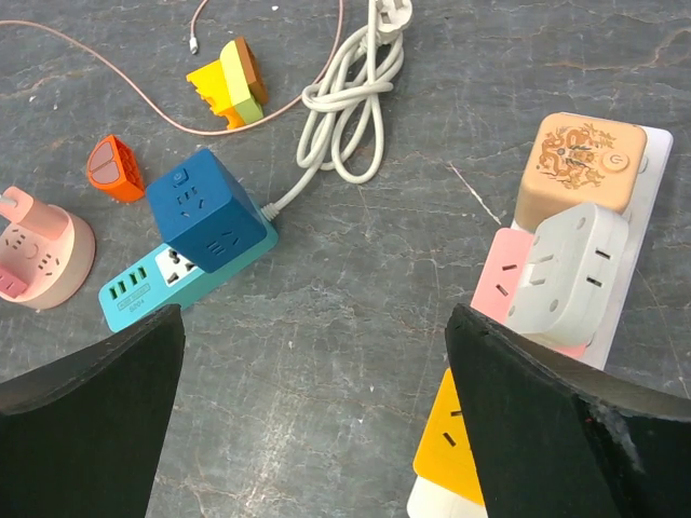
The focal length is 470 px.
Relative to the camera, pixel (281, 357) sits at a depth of 36.7 cm.
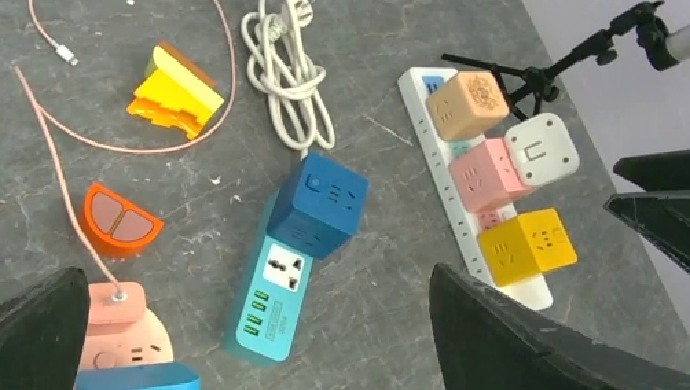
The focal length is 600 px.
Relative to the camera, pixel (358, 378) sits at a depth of 53.9 cm.
